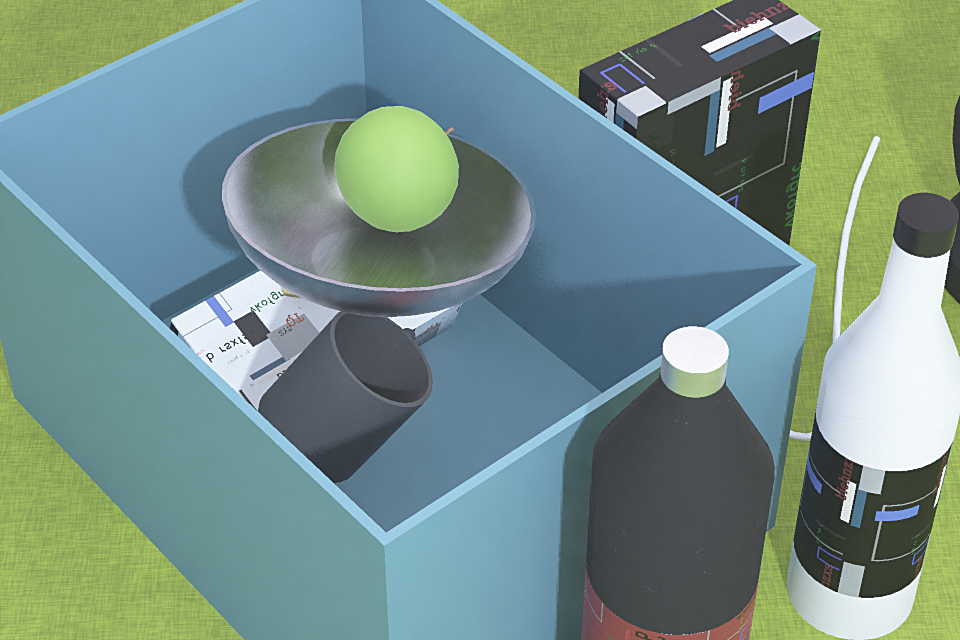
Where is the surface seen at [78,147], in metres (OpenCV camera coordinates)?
(-0.245, -0.105, 1.233)

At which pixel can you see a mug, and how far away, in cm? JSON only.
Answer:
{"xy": [339, 401], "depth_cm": 115.1}

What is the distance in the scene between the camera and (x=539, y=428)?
51.25 inches

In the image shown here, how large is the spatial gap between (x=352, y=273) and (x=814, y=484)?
0.301 metres

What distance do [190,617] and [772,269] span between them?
39.9 cm

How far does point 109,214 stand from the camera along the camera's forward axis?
1283 mm

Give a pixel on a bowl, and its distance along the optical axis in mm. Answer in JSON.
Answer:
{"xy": [338, 244], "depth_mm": 1235}

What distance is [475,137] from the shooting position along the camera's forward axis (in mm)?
1298

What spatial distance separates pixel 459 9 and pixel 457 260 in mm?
455

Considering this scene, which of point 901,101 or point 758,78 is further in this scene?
point 901,101

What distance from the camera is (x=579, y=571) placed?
1104 millimetres

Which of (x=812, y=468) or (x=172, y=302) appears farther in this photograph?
(x=172, y=302)

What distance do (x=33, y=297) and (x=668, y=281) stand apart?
0.377 meters

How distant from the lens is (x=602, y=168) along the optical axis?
3.941ft

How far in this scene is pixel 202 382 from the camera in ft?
3.415

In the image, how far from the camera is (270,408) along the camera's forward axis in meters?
1.186

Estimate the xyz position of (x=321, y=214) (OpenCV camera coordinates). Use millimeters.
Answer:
(-99, -66, 1254)

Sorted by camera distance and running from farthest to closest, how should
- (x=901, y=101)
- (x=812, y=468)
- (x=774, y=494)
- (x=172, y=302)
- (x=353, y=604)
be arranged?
(x=901, y=101) > (x=172, y=302) > (x=774, y=494) > (x=812, y=468) > (x=353, y=604)

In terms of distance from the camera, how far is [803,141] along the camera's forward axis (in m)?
1.319
